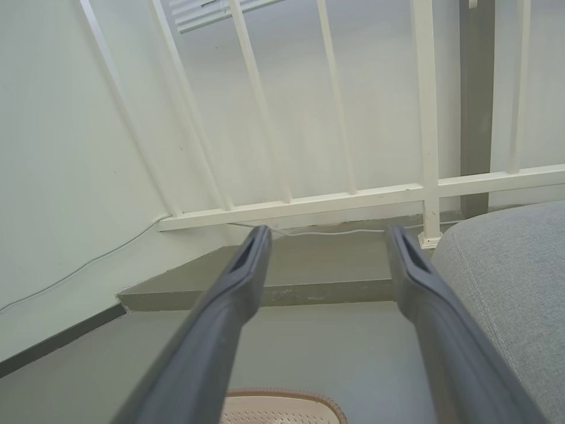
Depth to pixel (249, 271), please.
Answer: The distance between the lens and pixel (249, 271) is 8.7 centimetres.
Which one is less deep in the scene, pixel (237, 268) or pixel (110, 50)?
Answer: Weighing pixel (237, 268) against pixel (110, 50) for camera distance, the nearer is pixel (237, 268).
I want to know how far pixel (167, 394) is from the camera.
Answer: Along the camera's viewing axis, pixel (167, 394) is 5.6 centimetres out.
